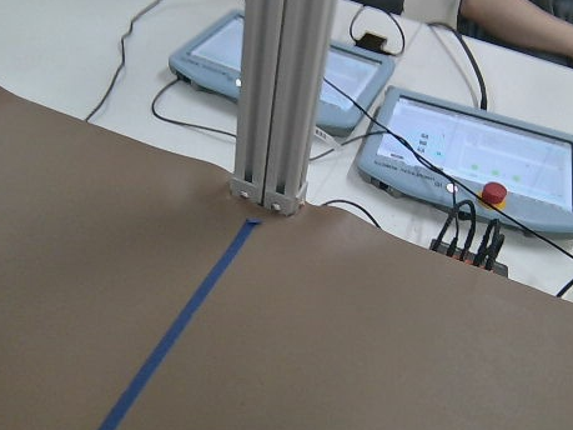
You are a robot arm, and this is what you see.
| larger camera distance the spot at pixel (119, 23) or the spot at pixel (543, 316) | the spot at pixel (119, 23) |
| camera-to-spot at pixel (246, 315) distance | 45.1 centimeters |
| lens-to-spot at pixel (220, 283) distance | 47.0 centimeters |
